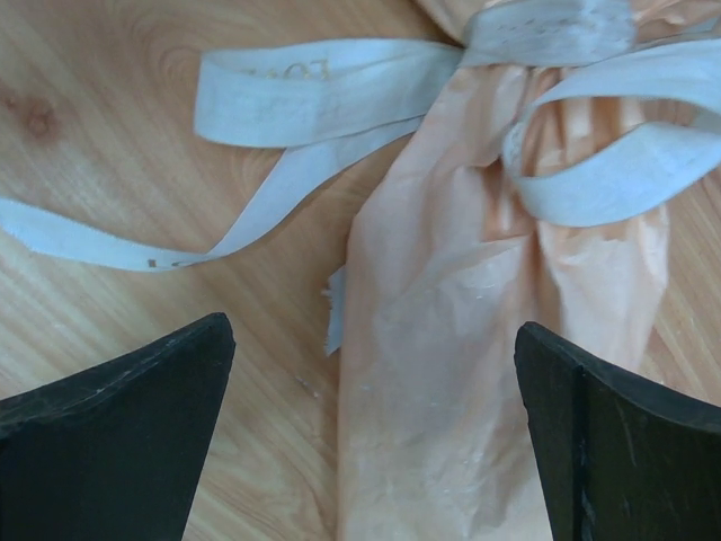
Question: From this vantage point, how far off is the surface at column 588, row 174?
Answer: 14.1cm

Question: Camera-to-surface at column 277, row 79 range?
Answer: 17.6cm

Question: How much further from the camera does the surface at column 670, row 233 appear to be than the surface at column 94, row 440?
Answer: 17.3cm

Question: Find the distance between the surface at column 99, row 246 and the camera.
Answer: 16.9cm

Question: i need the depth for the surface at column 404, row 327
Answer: 15.9cm

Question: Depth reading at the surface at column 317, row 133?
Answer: 18.4cm

